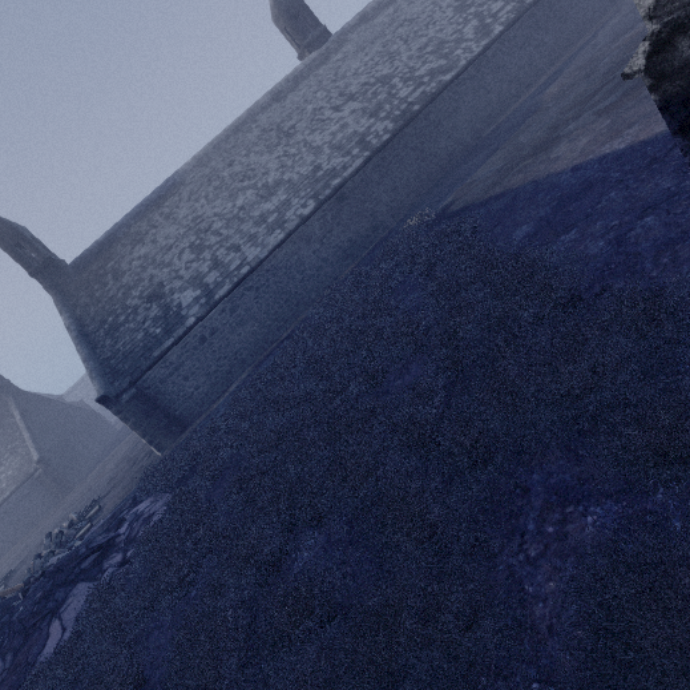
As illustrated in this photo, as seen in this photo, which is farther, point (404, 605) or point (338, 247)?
point (338, 247)

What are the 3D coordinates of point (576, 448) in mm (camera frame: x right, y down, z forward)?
(1987, 887, 3804)

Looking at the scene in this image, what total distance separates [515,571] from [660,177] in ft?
19.3

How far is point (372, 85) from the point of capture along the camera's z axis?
20.4m

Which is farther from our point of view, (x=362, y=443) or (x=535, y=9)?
(x=535, y=9)

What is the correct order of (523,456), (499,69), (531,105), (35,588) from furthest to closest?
(499,69) > (531,105) > (35,588) > (523,456)

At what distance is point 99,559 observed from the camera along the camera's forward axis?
10665mm

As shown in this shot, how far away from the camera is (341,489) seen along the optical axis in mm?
5040

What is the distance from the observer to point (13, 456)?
30.9m

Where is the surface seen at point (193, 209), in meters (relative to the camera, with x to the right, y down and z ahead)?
(-7.35, -6.57, 19.97)

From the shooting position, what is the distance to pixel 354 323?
10090 millimetres

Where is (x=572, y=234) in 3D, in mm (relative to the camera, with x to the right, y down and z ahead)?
(3505, -1725, 6685)

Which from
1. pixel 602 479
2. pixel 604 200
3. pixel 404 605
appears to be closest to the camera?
pixel 602 479

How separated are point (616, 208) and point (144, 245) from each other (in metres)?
19.4

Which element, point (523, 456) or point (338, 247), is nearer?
point (523, 456)

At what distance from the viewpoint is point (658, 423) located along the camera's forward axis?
316 cm

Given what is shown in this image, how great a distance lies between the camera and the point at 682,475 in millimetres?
2810

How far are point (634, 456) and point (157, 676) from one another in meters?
6.28

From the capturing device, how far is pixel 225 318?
17.3 metres

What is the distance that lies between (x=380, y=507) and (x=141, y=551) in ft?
21.8

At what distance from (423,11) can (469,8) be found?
104 inches

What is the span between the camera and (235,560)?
18.4 feet

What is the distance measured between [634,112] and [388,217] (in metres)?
11.0
